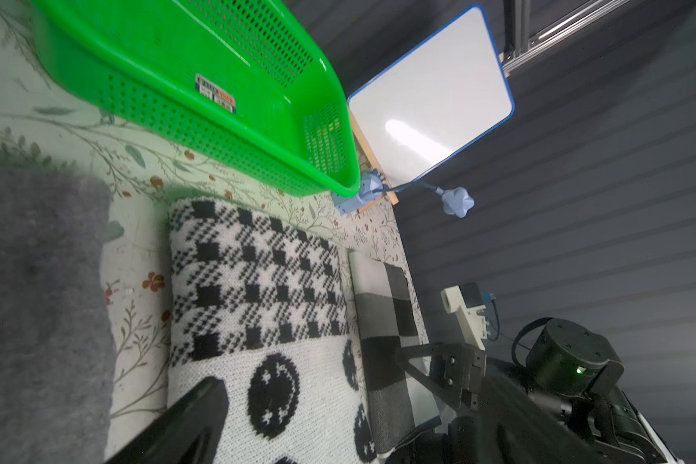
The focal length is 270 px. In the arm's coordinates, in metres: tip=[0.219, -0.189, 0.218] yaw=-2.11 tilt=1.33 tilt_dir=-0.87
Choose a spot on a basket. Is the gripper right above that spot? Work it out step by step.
Basket: pixel (219, 73)
Spot straight below the gripper: (127, 432)
Gap right in the picture ≈ -0.076 m (measured in the arm's xy plane; from this camera angle, the point appears right of the landing spot)
Gap up in the picture ≈ 0.375 m
Picture right, in the arm's axes = (cos(yaw), sin(yaw)) = (cos(-2.11), sin(-2.11)) = (-0.513, -0.858)
Picture up, in the arm's axes = (-sin(yaw), cos(yaw)) = (0.858, -0.513)
Move = gap right * picture right + gap up * picture up = -0.076 * (-0.513, -0.858) + 0.375 * (0.858, -0.513) = (0.361, -0.127) m
Goal = tip + move = (0.219, -0.189) + (0.361, -0.127) = (0.580, -0.316) m
Distance to move = sqrt(0.361^2 + (-0.127)^2) = 0.383 m
Lined up (within 0.02 m)? 0.383 >= 0.02, so no
